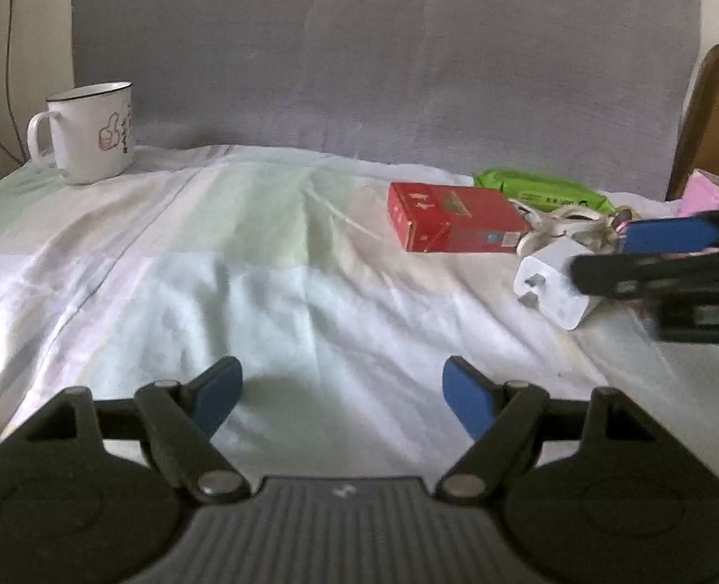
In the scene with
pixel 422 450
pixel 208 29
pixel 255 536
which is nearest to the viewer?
pixel 255 536

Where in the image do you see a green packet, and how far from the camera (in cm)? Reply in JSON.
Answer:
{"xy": [539, 188], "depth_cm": 31.0}

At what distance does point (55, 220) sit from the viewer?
0.240m

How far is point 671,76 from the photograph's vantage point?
0.340 metres

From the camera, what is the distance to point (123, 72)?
36.0cm

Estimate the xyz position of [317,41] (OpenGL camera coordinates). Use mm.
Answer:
(-40, 249, -356)

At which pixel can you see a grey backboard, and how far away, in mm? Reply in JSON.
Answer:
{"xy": [379, 33], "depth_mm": 351}

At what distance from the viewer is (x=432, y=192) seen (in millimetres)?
278

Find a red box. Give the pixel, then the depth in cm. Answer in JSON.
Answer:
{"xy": [454, 224], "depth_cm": 25.0}

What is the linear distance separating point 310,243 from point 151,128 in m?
0.304

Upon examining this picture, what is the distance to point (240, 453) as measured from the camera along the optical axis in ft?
0.426

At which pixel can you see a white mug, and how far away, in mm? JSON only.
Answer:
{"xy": [88, 141], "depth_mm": 286}

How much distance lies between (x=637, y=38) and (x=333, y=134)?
1.241 ft

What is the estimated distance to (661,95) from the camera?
14.04 inches

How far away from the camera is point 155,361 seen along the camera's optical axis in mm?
154

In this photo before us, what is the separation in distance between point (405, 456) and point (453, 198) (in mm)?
189

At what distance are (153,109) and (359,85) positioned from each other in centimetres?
23.2

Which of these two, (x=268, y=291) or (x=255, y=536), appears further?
(x=268, y=291)

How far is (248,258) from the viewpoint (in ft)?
0.726

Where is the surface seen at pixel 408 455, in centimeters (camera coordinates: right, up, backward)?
(1.8, -5.9, -14.0)

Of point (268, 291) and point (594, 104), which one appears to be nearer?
point (268, 291)
